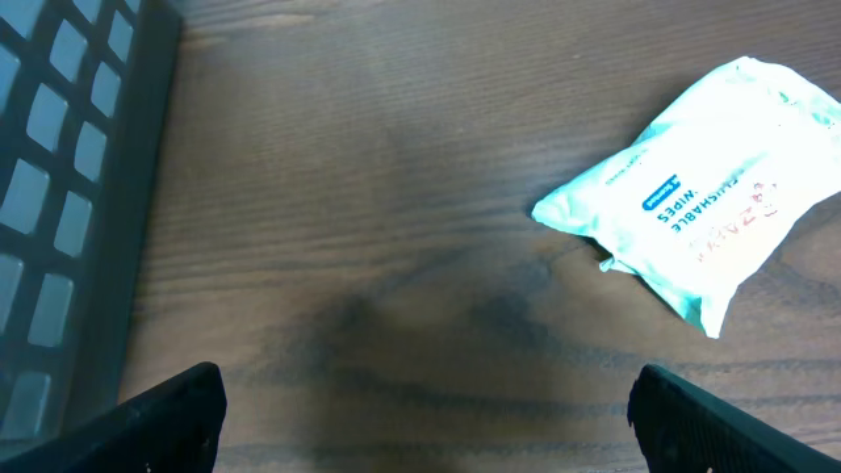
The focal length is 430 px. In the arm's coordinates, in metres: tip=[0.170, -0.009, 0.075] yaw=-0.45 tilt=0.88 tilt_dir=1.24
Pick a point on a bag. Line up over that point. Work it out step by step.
Bag: pixel (690, 204)
Spot straight below the gripper: (449, 406)
Gap right in the picture ≈ 0.094 m
Gap up in the picture ≈ 0.069 m
Picture right, in the arm's axes = (cos(yaw), sin(yaw)) = (cos(-0.45), sin(-0.45)) = (0.900, -0.435)
Picture up, in the arm's axes = (-sin(yaw), cos(yaw)) = (0.435, 0.900)
Move = gap right × picture right + gap up × picture up = 0.094 × (0.900, -0.435) + 0.069 × (0.435, 0.900) = (0.115, 0.021) m
New position = tip + move = (0.170, -0.009) + (0.115, 0.021) = (0.285, 0.012) m
Distance to move = √(0.115² + 0.021²) = 0.117 m
Lined up to begin with (within 0.02 m)? 0.117 ≥ 0.02, so no
